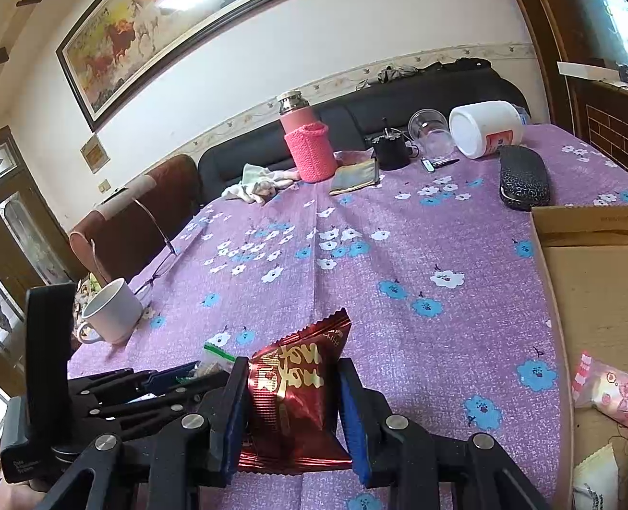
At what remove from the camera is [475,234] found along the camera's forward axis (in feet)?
0.852

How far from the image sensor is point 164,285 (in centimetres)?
41.0

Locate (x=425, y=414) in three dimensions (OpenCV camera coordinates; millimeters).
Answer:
(67, 89, 144)

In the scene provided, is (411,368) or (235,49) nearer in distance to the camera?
(411,368)

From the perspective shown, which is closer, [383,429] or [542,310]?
[383,429]

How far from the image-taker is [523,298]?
7.10 inches

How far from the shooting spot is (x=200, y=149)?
5.975 feet

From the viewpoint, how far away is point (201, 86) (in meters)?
1.561

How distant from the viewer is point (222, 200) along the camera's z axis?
28.43 inches

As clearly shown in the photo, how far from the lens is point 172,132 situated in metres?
1.767

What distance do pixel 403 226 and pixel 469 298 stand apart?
13.0 centimetres

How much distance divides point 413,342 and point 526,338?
83mm

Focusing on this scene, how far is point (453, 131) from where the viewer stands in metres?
0.420

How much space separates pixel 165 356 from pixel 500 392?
313mm

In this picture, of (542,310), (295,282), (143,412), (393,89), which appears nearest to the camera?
(143,412)

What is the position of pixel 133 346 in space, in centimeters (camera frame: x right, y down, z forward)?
(-22.9, 11.1, 31.0)

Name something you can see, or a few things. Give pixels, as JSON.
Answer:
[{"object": "cardboard box", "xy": [603, 303]}]
